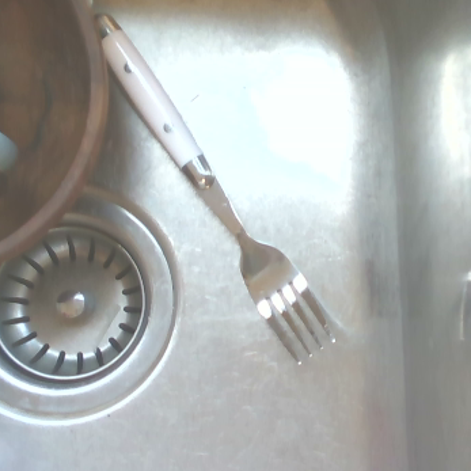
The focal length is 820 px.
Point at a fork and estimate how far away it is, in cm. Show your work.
Pixel: (281, 293)
Endpoints: (117, 23), (312, 346)
Span in pixels = sqrt((312 - 117)^2 + (346 - 23)^2) = 377 px
True span: about 18.7 cm
Depth = focal length * true span / span in pixels = 820 * 18.7 / 377 = 40.7 cm
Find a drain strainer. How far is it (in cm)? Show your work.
Pixel: (67, 302)
Endpoints: (5, 352), (134, 261)
Span in pixels = sqrt((134 - 5)^2 + (352 - 261)^2) = 158 px
True span: about 7.8 cm
Depth = focal length * true span / span in pixels = 820 * 7.8 / 158 = 40.5 cm
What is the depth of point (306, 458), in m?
0.402
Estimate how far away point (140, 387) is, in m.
0.406
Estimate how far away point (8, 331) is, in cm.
41.4
